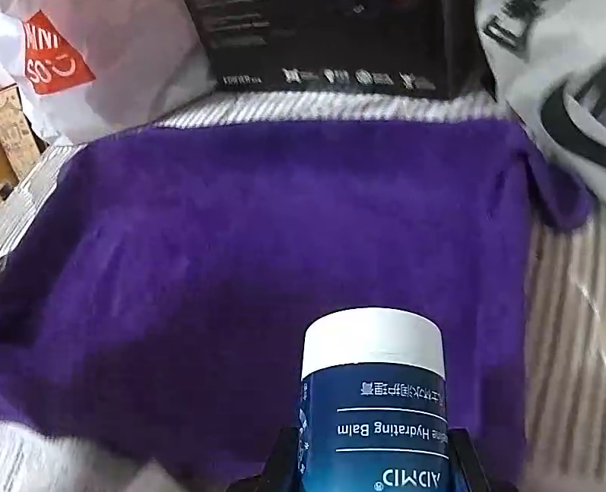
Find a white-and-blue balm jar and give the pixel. (x=373, y=460)
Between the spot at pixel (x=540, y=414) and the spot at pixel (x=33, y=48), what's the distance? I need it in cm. 44.9
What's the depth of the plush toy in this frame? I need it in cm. Not visible.
